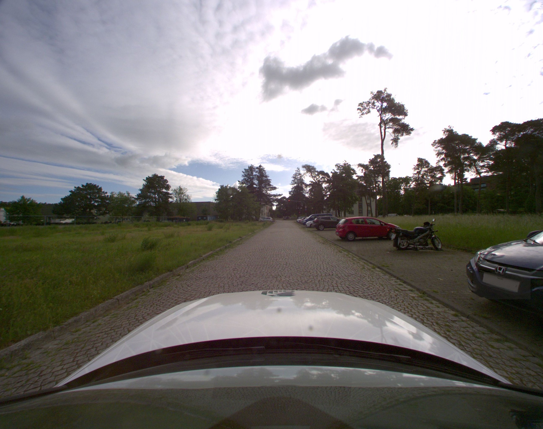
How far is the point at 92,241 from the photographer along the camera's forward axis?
13.9 metres

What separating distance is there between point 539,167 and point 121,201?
385 ft

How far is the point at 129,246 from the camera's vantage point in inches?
426

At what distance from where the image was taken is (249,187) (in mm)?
76177

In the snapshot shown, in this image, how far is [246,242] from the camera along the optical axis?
13239 millimetres

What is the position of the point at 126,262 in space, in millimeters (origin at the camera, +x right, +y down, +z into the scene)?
(-4163, 1349, 5687)

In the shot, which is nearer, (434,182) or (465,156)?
(465,156)

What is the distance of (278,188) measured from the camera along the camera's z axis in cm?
7741

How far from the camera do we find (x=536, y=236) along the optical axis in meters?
3.50

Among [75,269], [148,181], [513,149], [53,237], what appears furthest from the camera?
[148,181]

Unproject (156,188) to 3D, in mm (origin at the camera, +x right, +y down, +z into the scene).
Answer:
(-44142, -9109, 75699)

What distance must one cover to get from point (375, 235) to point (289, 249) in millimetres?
6202

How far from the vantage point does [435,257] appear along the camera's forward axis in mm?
7140

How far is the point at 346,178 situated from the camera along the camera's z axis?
65075 millimetres

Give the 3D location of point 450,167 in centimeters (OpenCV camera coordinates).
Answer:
(4037, -1055, 4688)

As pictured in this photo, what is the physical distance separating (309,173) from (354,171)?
14416 millimetres

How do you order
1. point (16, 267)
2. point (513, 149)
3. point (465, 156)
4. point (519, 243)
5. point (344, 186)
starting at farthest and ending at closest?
point (344, 186) → point (465, 156) → point (513, 149) → point (16, 267) → point (519, 243)

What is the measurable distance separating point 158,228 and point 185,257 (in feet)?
90.7

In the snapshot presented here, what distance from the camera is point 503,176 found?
51.7 m

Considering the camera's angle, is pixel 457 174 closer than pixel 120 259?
No

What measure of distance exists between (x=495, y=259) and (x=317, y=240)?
33.9 feet

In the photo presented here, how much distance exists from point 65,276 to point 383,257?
932cm
